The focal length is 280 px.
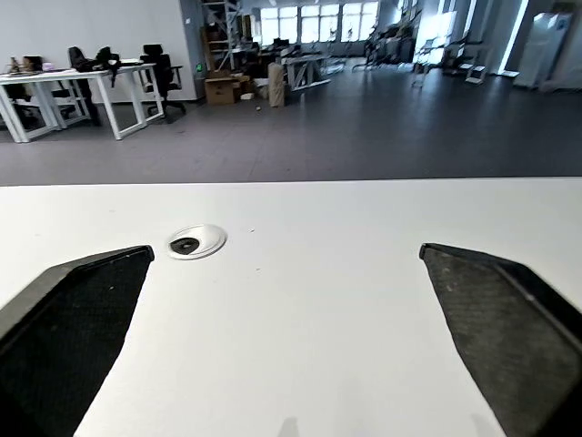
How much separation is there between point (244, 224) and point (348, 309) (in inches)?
6.04

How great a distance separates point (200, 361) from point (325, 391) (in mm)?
78

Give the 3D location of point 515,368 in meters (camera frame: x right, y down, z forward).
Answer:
(0.050, 0.029, 0.060)

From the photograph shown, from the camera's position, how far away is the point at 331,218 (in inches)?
12.33

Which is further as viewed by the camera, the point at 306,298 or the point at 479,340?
the point at 306,298

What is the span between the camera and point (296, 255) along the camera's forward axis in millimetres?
261

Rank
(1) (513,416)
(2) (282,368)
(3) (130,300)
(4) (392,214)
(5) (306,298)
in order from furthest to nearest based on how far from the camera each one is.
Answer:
(4) (392,214) > (5) (306,298) > (2) (282,368) > (3) (130,300) > (1) (513,416)

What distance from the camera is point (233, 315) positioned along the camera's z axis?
0.205m

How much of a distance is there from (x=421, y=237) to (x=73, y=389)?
0.289 metres

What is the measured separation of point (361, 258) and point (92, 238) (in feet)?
0.910

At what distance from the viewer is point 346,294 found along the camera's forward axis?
0.723 ft

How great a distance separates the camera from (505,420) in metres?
0.062

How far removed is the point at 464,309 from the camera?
0.076 meters

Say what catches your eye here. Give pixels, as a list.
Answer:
- round cable grommet [195, 242]

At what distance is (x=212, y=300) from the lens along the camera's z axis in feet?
0.709

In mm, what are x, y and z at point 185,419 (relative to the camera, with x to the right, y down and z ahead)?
(-54, 96, 146)

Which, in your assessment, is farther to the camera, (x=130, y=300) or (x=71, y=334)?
(x=130, y=300)

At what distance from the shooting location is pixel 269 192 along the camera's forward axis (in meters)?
0.369
